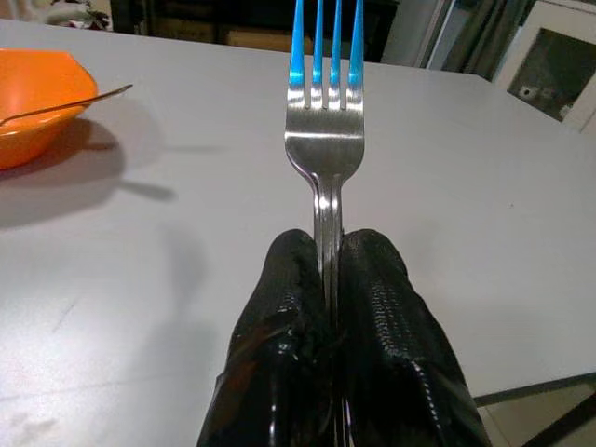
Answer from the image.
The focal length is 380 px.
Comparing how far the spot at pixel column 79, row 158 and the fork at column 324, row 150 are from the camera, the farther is the spot at pixel column 79, row 158.
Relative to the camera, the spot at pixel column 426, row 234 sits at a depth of 33cm.
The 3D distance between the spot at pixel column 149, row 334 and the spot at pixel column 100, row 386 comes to 4cm.
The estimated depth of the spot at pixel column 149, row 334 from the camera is 22cm.
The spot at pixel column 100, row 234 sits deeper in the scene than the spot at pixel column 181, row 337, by 5cm.
